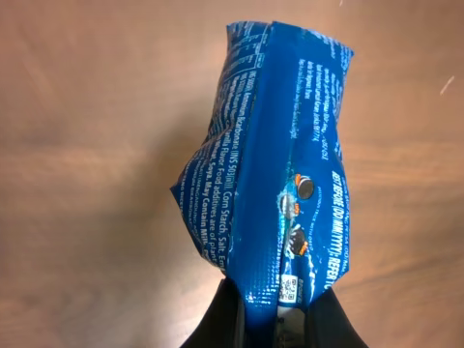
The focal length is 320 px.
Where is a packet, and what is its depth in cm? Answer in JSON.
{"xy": [260, 188], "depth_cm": 7.5}
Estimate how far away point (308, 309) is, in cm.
6.7
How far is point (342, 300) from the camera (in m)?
0.42
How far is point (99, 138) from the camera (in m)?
0.33
